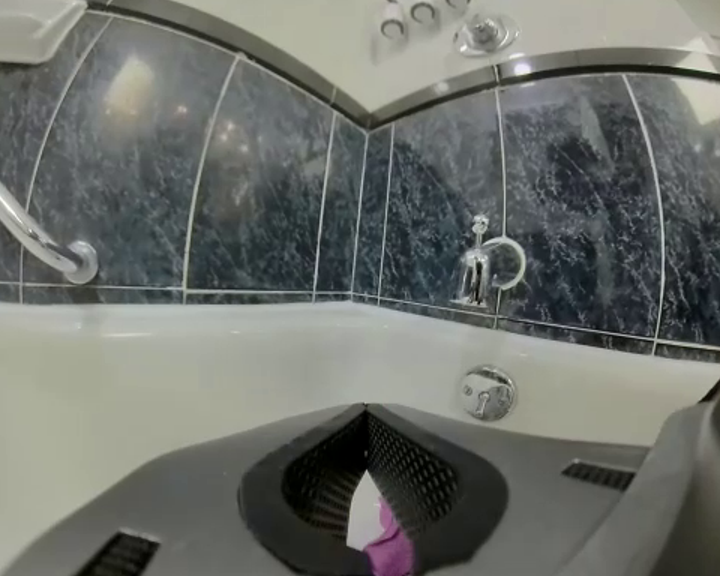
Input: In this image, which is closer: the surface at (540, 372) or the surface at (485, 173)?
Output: the surface at (540, 372)
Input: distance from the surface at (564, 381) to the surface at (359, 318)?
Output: 0.334 metres
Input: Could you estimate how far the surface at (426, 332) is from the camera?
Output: 0.354 metres
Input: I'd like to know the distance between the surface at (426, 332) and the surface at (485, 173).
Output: 0.279 metres
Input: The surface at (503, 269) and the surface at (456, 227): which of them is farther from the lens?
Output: the surface at (456, 227)
